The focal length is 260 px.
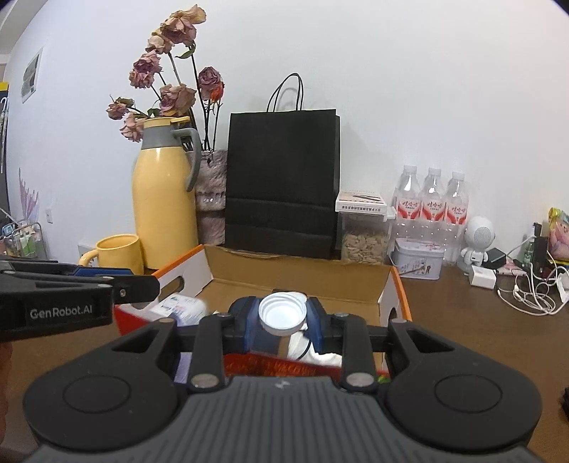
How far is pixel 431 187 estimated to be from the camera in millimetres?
543

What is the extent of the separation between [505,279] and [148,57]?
95.8 centimetres

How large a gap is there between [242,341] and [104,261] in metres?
0.46

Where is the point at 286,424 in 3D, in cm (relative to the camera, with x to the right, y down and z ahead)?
(0.1, 3.6, 4.2)

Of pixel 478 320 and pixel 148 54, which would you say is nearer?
pixel 478 320

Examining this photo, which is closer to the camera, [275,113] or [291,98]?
[275,113]

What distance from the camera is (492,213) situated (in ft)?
1.71

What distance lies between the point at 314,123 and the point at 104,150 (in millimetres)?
848

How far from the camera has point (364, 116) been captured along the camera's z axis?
0.56m

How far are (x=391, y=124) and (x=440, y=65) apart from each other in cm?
21.8

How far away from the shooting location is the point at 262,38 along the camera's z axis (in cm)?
56.8

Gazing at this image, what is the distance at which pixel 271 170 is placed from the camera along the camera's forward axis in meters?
0.56

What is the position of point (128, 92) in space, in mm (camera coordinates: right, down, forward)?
(-561, -526, 734)

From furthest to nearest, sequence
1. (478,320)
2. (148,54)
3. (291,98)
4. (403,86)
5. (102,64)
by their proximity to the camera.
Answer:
1. (102,64)
2. (291,98)
3. (403,86)
4. (148,54)
5. (478,320)

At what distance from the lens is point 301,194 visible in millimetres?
551

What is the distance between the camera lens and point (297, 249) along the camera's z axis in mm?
583

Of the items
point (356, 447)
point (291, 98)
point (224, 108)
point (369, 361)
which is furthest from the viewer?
point (224, 108)

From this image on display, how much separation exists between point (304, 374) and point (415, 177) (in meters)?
0.52

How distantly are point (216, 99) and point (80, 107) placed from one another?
953 mm

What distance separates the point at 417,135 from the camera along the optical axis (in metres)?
0.54

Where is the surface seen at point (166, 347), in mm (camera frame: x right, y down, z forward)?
(-36, 34, 72)

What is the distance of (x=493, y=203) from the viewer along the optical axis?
514 millimetres

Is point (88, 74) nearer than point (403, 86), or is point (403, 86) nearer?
point (403, 86)
